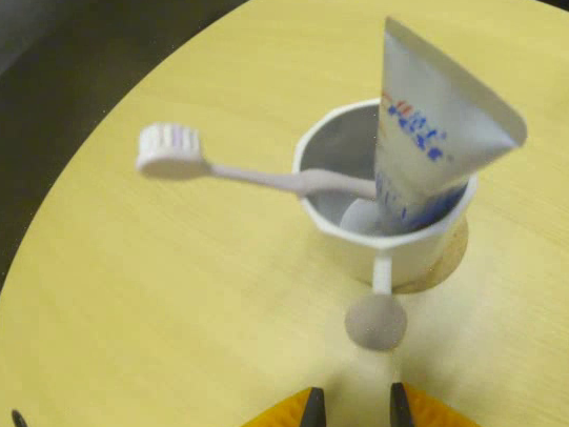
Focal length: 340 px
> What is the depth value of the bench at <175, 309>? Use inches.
Looks like 9.6 inches.
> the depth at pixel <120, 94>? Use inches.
Looks like 14.6 inches.
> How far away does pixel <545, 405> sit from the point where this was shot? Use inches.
It's 5.2 inches away.
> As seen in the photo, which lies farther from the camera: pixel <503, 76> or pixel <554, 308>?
Looks like pixel <503, 76>.
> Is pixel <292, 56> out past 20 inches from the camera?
No.
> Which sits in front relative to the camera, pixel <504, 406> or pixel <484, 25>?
Pixel <504, 406>, it seems.
